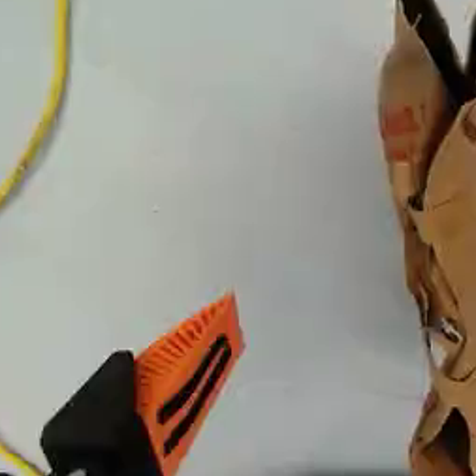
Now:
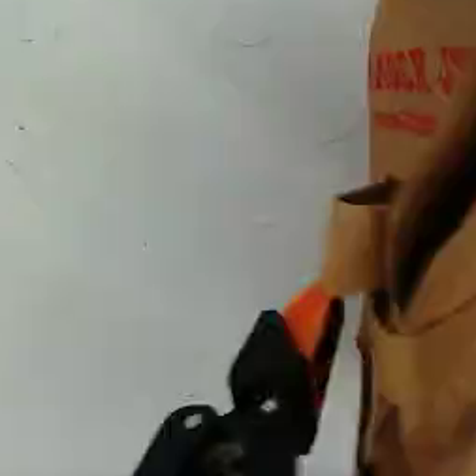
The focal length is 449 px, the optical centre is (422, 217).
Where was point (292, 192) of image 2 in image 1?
[342, 220]
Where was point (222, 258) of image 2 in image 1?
[301, 276]
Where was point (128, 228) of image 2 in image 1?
[235, 266]
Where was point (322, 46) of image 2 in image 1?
[347, 120]
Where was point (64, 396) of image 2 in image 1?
hidden
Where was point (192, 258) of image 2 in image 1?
[280, 280]
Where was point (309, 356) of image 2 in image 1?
on the gripper
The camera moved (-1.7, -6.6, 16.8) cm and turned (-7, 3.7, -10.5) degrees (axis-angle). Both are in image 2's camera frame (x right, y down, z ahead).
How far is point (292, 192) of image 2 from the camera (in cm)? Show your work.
In image 1: (342, 220)
Lens distortion: small
Corrected for the turn = (342, 220) rotated by (7, -3.7, 10.5) degrees = (317, 147)
Disparity in y = 147 − 192 = -45 px
Pixels from centre = 147 − 217 = -70 px
Depth = (focal length × move down − pixels from centre × move ahead) / disparity = (449 × (-6.6) − (-70) × 16.8) / (-45) = (-2963.4 − (-1176)) / (-45) = -1787.4 / (-45) = 39.7 cm
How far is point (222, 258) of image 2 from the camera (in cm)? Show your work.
In image 1: (301, 276)
Lens distortion: small
Corrected for the turn = (301, 276) rotated by (7, -3.7, 10.5) degrees = (266, 196)
Disparity in y = 196 − 258 = -62 px
Pixels from centre = 196 − 217 = -21 px
Depth = (focal length × move down − pixels from centre × move ahead) / disparity = (449 × (-6.6) − (-21) × 16.8) / (-62) = (-2963.4 − (-352.8)) / (-62) = -2610.6 / (-62) = 42.1 cm
